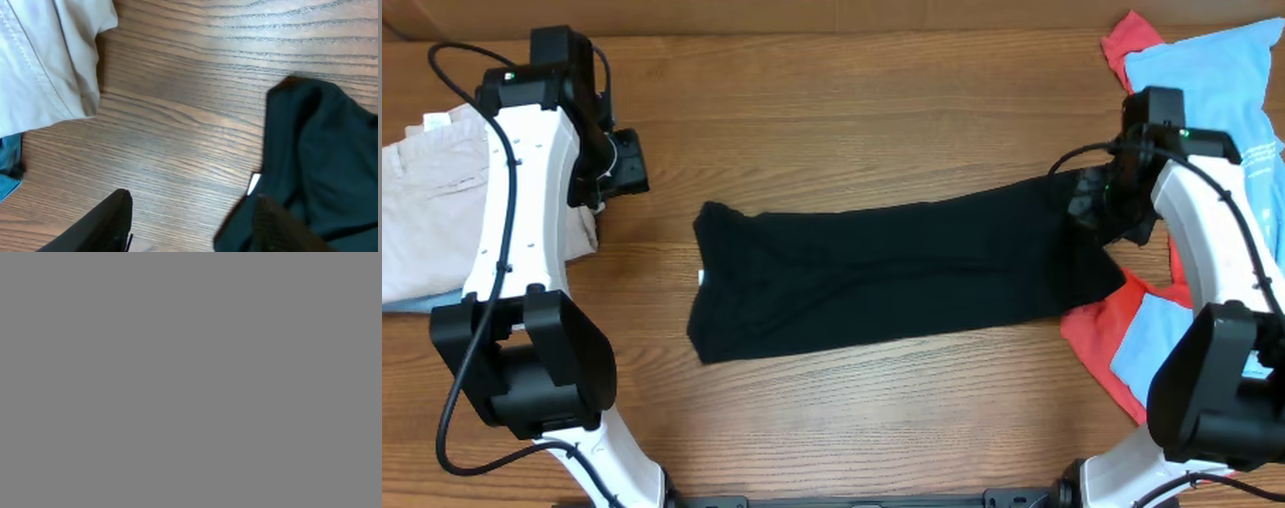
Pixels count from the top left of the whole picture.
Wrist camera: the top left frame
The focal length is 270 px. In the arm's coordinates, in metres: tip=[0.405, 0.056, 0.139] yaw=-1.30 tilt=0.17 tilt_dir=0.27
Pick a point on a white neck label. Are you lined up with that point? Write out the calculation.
White neck label: pixel (254, 183)
Going straight down, the gripper lands at: (193, 100)
Error right in the picture ≈ 0.059 m
Error up in the picture ≈ -0.083 m
Picture right, in the arm's axes = (cos(yaw), sin(yaw)) = (cos(-1.30), sin(-1.30)) = (0.267, -0.964)
Picture up, in the arm's axes = (-sin(yaw), cos(yaw)) = (0.964, 0.267)
Move = error right * picture right + error up * picture up = 0.059 * (0.267, -0.964) + (-0.083) * (0.964, 0.267) = (-0.064, -0.079) m
New position = tip + move = (0.405, 0.056) + (-0.064, -0.079) = (0.341, -0.023) m
Distance to move = sqrt((-0.064)^2 + (-0.079)^2) = 0.102 m
Lined up (within 0.02 m)? 0.102 >= 0.02, so no
